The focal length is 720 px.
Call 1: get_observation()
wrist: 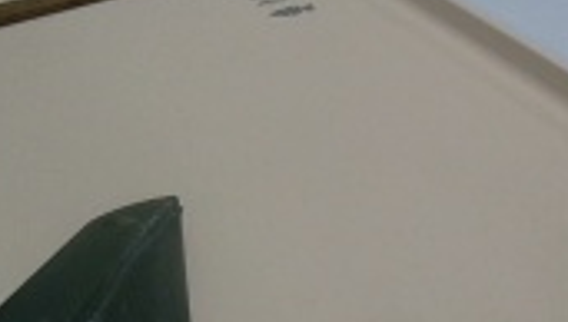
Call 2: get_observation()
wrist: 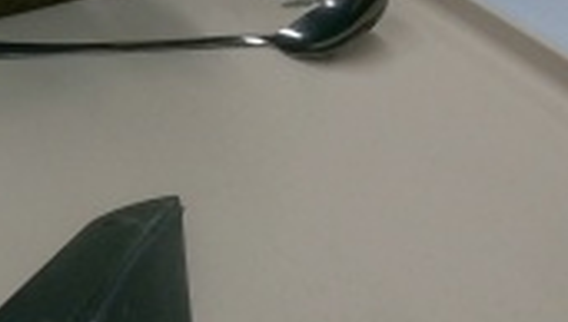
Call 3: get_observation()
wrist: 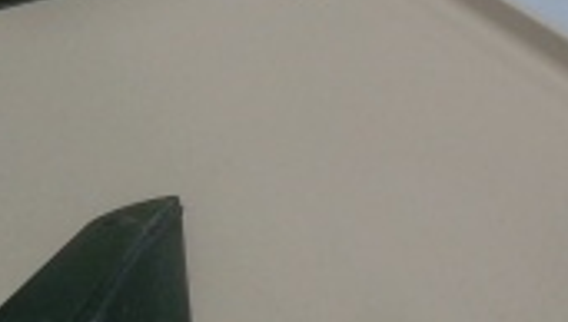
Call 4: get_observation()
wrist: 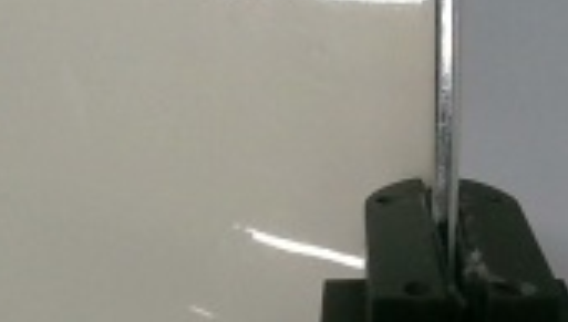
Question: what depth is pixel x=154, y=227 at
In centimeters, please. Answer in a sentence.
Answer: From the lens, pixel x=154, y=227 is about 14.0 cm away.

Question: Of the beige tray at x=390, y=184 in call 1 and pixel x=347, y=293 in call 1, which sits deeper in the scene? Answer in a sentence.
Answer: Between the beige tray at x=390, y=184 in call 1 and pixel x=347, y=293 in call 1, the more distant from the lens is the beige tray at x=390, y=184 in call 1.

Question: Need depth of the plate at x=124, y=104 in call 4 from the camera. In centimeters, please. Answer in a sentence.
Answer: From the lens, the plate at x=124, y=104 in call 4 is about 13.8 cm away.

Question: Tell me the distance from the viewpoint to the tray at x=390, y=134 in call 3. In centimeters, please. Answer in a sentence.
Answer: Along the camera's viewing axis, the tray at x=390, y=134 in call 3 is 25.7 cm out.

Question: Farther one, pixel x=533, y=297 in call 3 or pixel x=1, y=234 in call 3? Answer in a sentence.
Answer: Between pixel x=533, y=297 in call 3 and pixel x=1, y=234 in call 3, the object deeper in the scene is pixel x=1, y=234 in call 3.

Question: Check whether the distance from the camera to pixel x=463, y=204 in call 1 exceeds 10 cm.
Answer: Yes

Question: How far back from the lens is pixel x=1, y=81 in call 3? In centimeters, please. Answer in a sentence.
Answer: In camera coordinates, pixel x=1, y=81 in call 3 has a depth of 31.4 cm.

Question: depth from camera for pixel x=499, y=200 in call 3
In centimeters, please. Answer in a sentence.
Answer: The depth of pixel x=499, y=200 in call 3 is 22.5 cm.

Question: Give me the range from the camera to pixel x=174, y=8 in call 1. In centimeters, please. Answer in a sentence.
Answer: The distance from the camera to pixel x=174, y=8 in call 1 is 35.7 cm.

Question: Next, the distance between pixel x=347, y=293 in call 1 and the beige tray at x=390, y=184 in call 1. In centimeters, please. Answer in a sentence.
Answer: The estimated distance from the beige tray at x=390, y=184 in call 1 to pixel x=347, y=293 in call 1 is 4.9 cm.

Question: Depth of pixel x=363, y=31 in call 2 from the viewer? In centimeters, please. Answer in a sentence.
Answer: The camera sees pixel x=363, y=31 in call 2 at a depth of 31.4 cm.

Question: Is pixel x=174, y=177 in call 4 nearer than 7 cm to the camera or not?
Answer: No

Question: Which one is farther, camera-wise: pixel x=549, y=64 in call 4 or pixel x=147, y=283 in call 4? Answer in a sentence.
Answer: Between pixel x=549, y=64 in call 4 and pixel x=147, y=283 in call 4, the greater distance from the camera belongs to pixel x=549, y=64 in call 4.

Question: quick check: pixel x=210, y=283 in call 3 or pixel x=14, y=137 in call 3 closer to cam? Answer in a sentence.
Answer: Depth-wise, of pixel x=210, y=283 in call 3 and pixel x=14, y=137 in call 3, the nearer is pixel x=210, y=283 in call 3.

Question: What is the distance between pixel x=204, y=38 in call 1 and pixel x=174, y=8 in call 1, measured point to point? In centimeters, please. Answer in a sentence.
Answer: The distance from pixel x=204, y=38 in call 1 to pixel x=174, y=8 in call 1 is 3.3 cm.

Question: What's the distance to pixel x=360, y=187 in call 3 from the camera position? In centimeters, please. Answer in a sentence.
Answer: From where the picture was taken, pixel x=360, y=187 in call 3 is about 23.9 cm away.

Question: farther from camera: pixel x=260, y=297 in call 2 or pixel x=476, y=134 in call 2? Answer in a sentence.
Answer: Of pixel x=260, y=297 in call 2 and pixel x=476, y=134 in call 2, the more remote from the camera is pixel x=476, y=134 in call 2.

